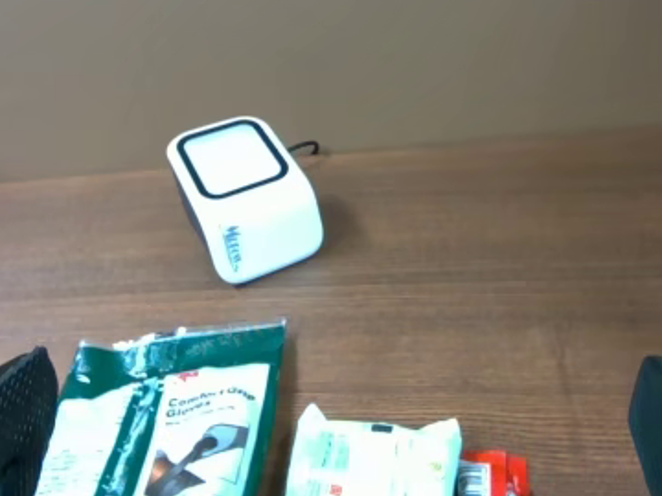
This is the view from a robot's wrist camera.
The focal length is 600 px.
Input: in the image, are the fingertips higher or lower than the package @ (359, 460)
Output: Higher
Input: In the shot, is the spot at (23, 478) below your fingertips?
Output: Yes
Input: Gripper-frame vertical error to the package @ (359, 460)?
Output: 16.2 cm down
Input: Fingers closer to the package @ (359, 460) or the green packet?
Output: The package
